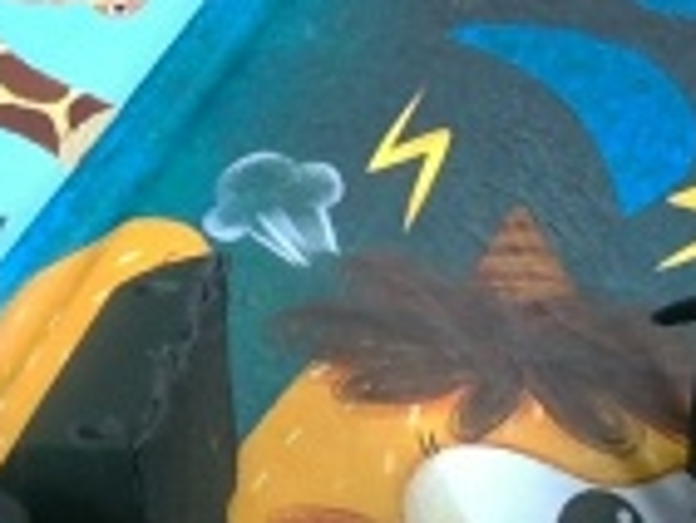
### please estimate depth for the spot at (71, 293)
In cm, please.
12.1 cm

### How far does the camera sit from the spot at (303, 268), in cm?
12.1 cm

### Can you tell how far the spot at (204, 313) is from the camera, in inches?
3.3 in

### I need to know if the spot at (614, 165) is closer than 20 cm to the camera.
yes

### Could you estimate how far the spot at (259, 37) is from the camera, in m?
0.141 m

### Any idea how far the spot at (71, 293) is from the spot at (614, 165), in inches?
2.6 in

